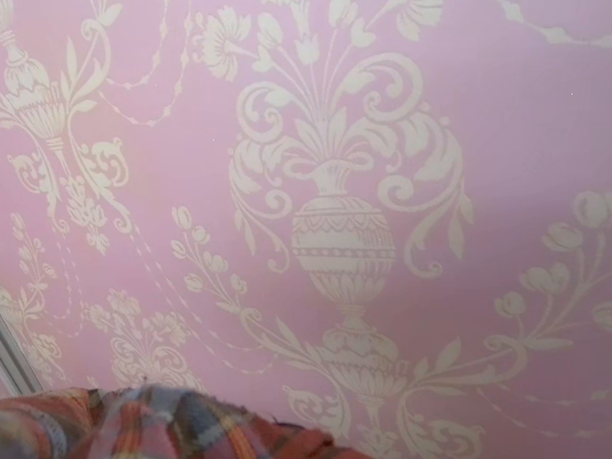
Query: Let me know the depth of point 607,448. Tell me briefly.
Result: Point 607,448 is at a depth of 16.8 inches.
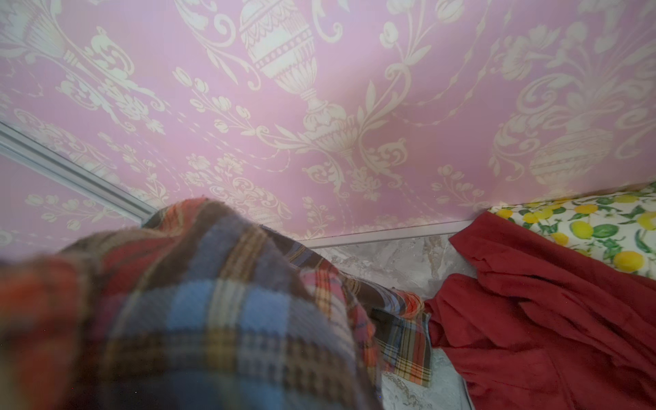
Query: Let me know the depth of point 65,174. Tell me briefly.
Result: Point 65,174 is at a depth of 20.1 inches.
